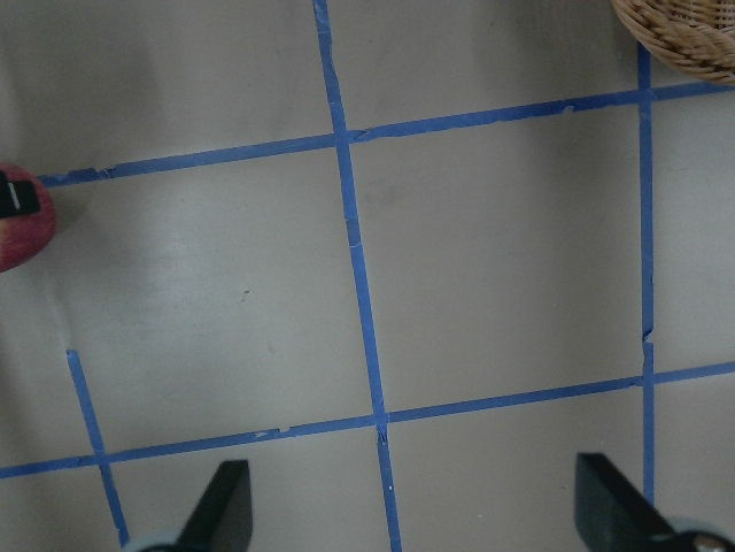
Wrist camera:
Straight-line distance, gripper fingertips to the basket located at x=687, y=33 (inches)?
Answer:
The fingertips are 14.7 in from the basket.
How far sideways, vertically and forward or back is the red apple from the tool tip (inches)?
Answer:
Go 9.6 in to the left, 2.5 in up and 8.1 in forward.
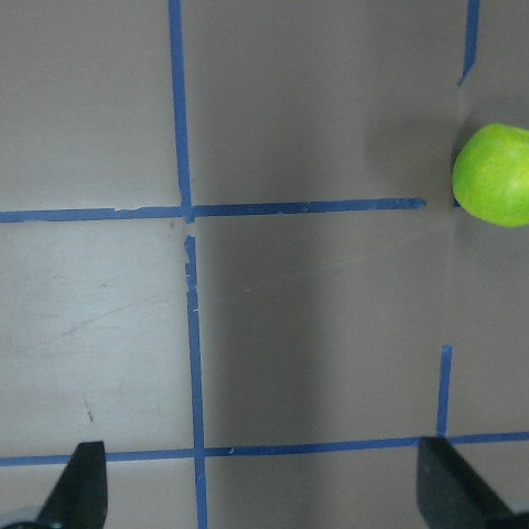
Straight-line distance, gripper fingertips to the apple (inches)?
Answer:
The fingertips are 12.8 in from the apple.
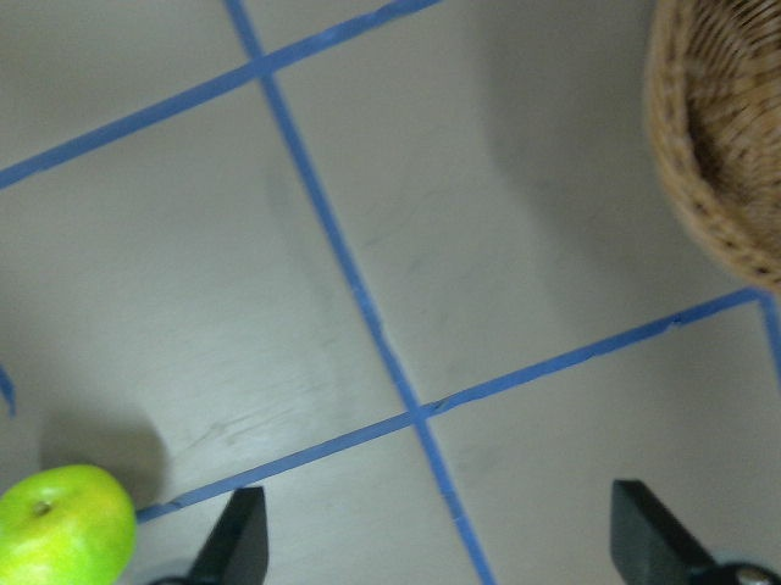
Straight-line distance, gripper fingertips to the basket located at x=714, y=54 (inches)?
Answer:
The fingertips are 11.9 in from the basket.
